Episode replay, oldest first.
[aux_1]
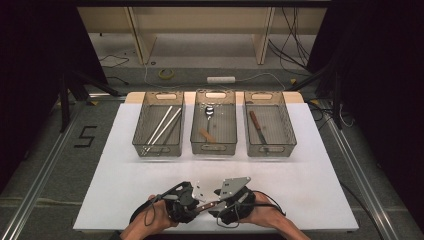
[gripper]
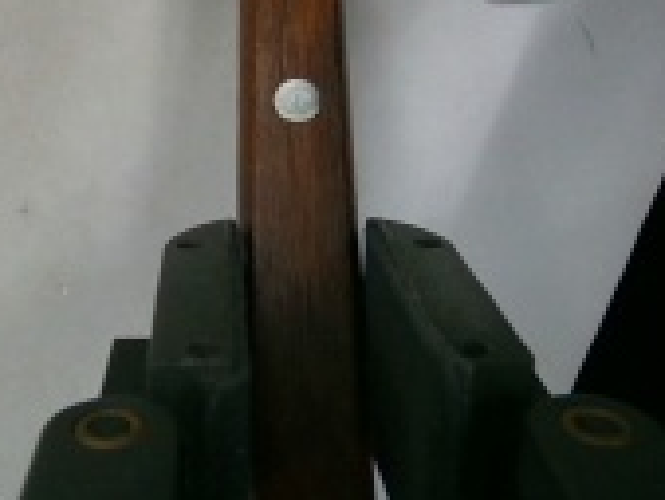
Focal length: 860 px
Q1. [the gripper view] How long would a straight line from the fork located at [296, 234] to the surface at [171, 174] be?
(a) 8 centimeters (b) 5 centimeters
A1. b

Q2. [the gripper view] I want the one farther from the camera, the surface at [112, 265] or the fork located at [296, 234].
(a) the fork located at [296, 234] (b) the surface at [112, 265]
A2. b

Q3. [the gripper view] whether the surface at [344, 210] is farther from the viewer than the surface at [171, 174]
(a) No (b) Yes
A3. a

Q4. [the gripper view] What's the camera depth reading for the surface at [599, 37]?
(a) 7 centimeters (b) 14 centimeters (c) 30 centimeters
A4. b

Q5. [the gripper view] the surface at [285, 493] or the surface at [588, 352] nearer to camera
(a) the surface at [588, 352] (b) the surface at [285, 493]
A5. b

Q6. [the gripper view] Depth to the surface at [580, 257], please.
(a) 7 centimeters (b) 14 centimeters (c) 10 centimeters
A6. b

